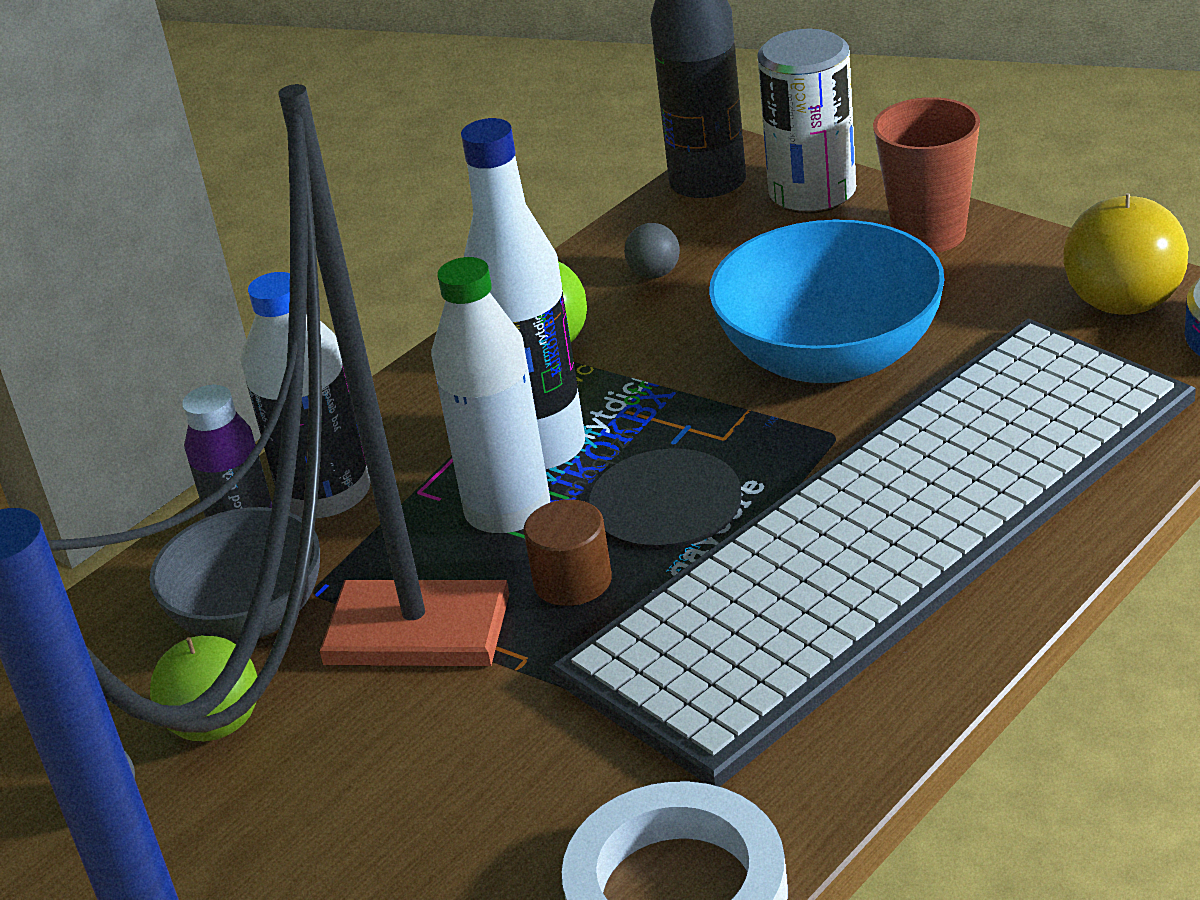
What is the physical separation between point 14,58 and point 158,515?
703mm

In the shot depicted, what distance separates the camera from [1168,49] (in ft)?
11.612

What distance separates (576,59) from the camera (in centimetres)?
386.0

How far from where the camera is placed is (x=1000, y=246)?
147.5 centimetres

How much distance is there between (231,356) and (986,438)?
180.6cm

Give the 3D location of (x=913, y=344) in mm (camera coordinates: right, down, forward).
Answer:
(203, -68, 1339)

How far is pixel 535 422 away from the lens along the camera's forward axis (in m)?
1.262

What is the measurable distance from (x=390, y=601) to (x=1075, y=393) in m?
0.447

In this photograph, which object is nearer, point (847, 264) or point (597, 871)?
point (597, 871)

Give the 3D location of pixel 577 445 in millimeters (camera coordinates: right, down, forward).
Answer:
(-15, -3, 1337)

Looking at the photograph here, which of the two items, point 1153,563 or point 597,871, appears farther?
point 1153,563

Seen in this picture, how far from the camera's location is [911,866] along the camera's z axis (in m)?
2.236

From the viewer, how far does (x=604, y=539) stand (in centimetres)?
121.4

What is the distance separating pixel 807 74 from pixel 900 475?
35.2 cm

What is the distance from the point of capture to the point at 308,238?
102.5 centimetres

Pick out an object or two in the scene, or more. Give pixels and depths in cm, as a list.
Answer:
- bottle (338, 416): 128.6 cm
- bowl (827, 298): 142.9 cm

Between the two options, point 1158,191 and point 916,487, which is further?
point 1158,191

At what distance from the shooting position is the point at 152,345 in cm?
279.4
